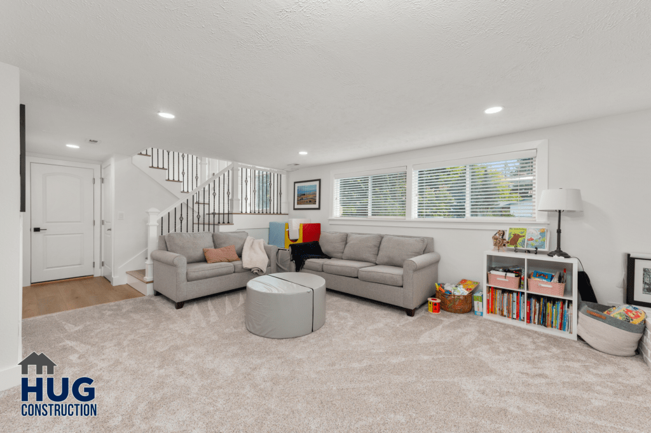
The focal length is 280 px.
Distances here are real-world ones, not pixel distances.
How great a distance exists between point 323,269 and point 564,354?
2.75m

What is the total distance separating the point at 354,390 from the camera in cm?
186

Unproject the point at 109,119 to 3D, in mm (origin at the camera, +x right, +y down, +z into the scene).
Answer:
(-2273, -1024, 2951)

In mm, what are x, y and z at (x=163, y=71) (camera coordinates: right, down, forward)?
(-1144, -1025, 1981)

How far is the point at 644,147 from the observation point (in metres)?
2.67

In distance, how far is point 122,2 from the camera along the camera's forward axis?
4.39 ft

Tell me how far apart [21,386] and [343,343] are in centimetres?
232

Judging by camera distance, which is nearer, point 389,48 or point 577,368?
point 389,48

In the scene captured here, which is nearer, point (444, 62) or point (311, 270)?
point (444, 62)

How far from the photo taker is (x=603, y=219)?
9.40 feet

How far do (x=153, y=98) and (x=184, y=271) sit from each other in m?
1.99

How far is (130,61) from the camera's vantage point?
1854 millimetres

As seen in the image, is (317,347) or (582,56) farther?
(317,347)

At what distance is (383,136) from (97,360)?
3.59 metres

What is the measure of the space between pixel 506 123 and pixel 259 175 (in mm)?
4683

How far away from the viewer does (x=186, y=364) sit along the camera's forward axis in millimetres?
2154

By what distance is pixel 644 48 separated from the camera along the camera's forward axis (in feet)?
5.48

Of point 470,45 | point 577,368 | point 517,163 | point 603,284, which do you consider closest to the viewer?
point 470,45

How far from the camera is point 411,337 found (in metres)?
2.68

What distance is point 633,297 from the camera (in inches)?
105

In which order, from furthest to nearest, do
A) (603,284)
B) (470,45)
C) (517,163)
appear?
(517,163) > (603,284) > (470,45)

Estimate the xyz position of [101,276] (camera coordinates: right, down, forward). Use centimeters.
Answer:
(-405, 109, 506)

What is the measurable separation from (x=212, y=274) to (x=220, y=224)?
1.64 m
